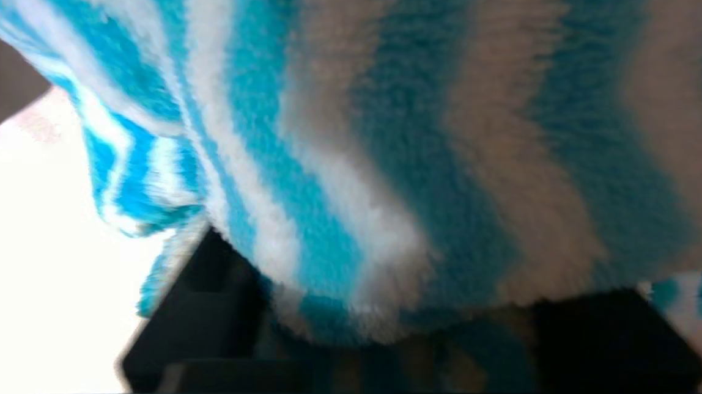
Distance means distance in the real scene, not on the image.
For the log: distance between point (x=36, y=376) and point (x=102, y=285)? A rough figure will do. Write numbers in words.
Five centimetres.
If I'm looking through this camera, how far away is point (x=76, y=186)? A rough figure will do. Write numbers in words.
Fourteen centimetres.
Point (x=102, y=285) is how far from the camera? A rough figure will do. Write numbers in words.
Fifteen centimetres.
Can you tell how far point (x=118, y=274) is from the camera? A rough figure will do. Write numbers in words.
Fifteen centimetres.
How far does the camera sit from point (x=126, y=246)? A rough figure will do. Write numbers in words.
Fifteen centimetres.
